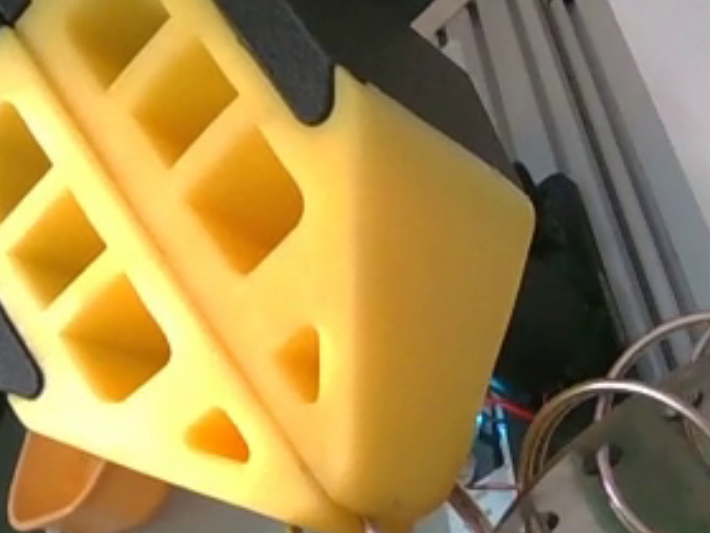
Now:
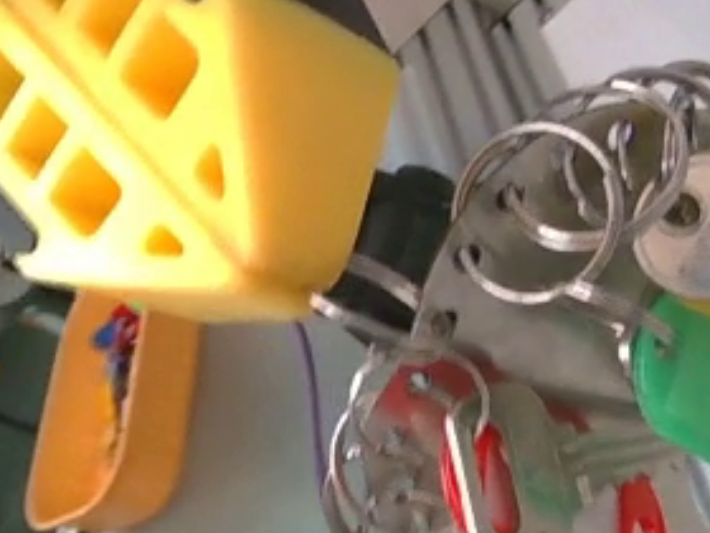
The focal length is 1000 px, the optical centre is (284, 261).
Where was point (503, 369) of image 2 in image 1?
moved
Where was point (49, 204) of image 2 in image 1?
moved
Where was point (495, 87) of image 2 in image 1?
[551, 68]
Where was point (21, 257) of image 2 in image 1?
moved
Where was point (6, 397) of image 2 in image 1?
hidden
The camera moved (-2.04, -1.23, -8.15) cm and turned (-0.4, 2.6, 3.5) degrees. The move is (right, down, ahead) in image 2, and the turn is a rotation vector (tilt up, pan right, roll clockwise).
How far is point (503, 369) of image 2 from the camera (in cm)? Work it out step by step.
In image 1: it moved, so can't triangulate
Estimated depth ≈ 13.7 cm
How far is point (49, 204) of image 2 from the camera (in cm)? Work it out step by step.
In image 1: it moved, so can't triangulate
Estimated depth ≈ 13.3 cm
